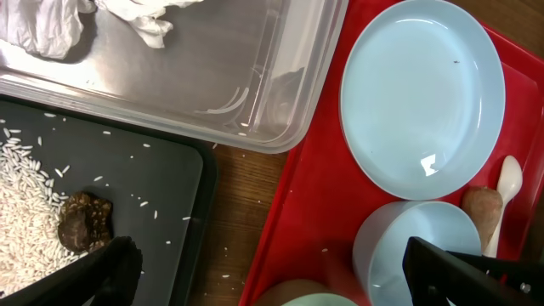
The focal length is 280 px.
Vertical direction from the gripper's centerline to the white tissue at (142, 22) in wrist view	up
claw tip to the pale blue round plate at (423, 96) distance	24.9cm
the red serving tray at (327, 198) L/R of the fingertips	right
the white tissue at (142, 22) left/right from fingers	left by 9.0cm
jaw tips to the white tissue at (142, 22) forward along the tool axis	14.1cm
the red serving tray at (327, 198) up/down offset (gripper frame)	down by 7.8cm
